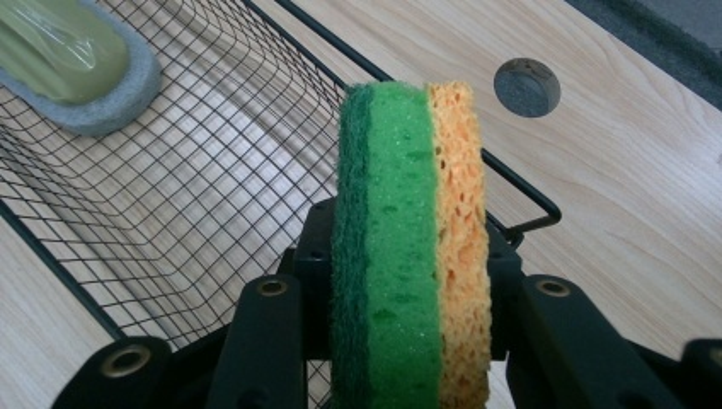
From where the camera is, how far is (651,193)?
24.8 centimetres

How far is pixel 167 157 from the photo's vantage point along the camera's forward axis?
24.2 cm

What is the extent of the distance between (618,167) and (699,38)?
115.5 cm

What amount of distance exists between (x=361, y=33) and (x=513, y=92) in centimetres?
11.8

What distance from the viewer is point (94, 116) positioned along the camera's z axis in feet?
0.747

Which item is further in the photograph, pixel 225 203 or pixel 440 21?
pixel 440 21

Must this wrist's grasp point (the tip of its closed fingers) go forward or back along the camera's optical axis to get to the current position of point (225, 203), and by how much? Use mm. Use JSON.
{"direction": "forward", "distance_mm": 124}

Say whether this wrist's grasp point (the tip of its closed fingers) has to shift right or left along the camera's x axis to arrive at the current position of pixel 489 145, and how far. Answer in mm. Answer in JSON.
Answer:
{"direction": "right", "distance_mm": 80}

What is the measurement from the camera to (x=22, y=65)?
220 millimetres

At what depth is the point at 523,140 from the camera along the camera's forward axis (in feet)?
0.834

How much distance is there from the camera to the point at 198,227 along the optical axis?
0.761ft

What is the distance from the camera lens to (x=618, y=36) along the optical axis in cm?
99.6

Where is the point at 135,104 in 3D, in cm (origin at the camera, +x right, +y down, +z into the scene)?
(-14.5, -6.5, 23.7)

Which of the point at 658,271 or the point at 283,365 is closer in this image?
the point at 283,365

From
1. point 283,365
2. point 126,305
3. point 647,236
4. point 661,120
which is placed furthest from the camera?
point 661,120

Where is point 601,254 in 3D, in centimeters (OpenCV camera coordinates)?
(15.6, 3.2, 23.6)

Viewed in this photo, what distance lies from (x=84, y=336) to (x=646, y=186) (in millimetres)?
369

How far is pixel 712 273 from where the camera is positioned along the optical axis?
23.8cm

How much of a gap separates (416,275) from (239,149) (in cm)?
20.8

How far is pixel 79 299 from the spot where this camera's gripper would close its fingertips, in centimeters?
12.5

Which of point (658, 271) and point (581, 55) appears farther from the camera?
point (581, 55)

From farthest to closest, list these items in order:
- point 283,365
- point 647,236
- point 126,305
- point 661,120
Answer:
point 661,120 → point 647,236 → point 126,305 → point 283,365

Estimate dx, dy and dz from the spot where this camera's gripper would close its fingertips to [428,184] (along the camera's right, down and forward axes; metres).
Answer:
(0.004, -0.012, -0.044)

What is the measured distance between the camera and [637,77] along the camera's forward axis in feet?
0.889

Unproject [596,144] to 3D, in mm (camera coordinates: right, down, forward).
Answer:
(165, -43, 255)

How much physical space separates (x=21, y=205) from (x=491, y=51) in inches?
13.11

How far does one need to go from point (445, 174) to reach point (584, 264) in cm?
21.3
